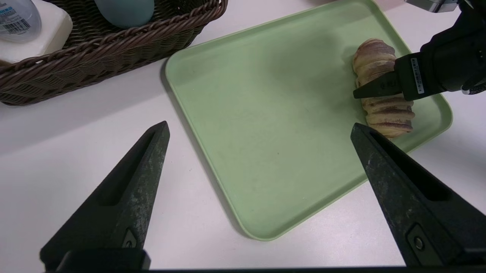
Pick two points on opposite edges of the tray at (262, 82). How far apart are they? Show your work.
True span ≈ 27.1 cm
Opposite edges: (267, 23), (350, 190)
Span in pixels = √((350 − 267)² + (190 − 23)²) = 186 px
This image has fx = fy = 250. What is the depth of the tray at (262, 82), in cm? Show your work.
Distance from the camera = focal length × true span ÷ span in pixels = 250 × 27.1 ÷ 186 = 36.4 cm
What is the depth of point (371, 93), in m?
0.31
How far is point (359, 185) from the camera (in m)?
0.32
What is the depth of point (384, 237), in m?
0.31
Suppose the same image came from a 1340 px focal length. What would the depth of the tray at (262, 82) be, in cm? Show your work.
Distance from the camera = focal length × true span ÷ span in pixels = 1340 × 27.1 ÷ 186 = 195.2 cm
